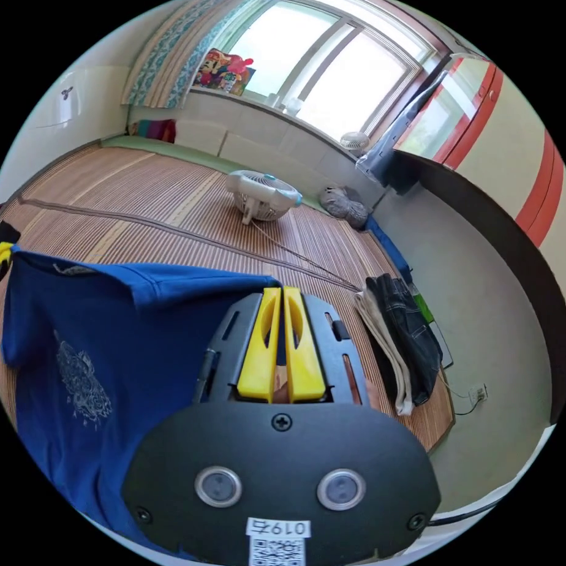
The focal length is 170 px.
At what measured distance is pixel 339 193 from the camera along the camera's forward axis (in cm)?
201.7

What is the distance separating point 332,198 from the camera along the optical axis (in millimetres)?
1940

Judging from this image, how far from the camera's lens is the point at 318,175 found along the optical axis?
196.3cm

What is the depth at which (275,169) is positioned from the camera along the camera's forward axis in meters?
1.838

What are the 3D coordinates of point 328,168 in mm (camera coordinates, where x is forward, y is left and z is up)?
(1905, -573, 1473)

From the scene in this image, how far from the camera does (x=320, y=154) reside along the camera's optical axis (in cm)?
175.9

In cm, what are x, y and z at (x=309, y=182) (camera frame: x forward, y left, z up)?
(201.5, -34.1, 130.9)

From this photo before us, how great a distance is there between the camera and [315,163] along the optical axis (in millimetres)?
1843

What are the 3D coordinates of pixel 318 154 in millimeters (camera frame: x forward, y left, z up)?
(1753, -433, 1582)

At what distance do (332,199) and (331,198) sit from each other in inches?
0.47

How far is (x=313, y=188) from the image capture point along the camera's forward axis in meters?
2.078

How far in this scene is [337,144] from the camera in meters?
1.666

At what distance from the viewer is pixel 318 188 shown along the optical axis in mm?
2077

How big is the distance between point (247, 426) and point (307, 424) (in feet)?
0.061
